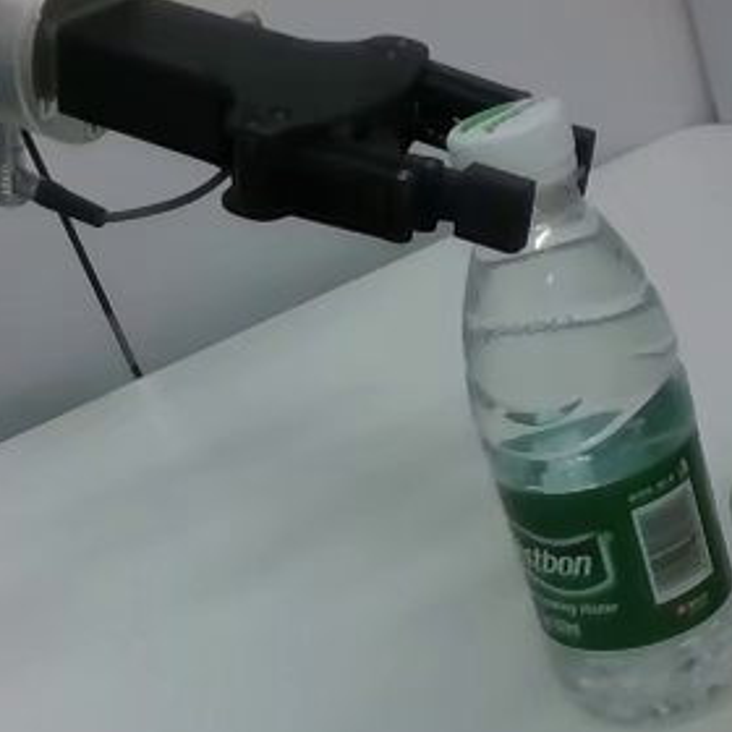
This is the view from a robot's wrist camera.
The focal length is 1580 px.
1. How wide does the hand have to open to take the bottle seen at [584, 416]?
5.6 centimeters.
2. What would the bottle seen at [584, 416] measure tip to tip?
18.4 centimeters.
